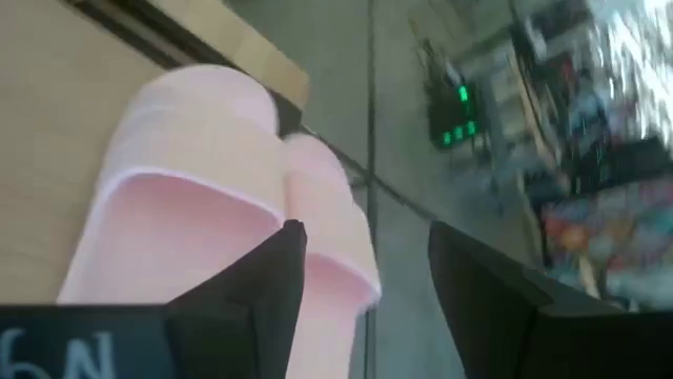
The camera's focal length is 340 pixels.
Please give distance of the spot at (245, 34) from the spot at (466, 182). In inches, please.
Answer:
121.2 inches
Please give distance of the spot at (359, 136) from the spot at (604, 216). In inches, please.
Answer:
90.3 inches
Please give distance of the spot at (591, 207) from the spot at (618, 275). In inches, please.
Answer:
23.1 inches
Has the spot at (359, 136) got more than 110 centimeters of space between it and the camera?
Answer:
yes
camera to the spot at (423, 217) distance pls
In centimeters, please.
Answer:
260.9 centimeters
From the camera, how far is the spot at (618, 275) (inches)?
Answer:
106.7 inches
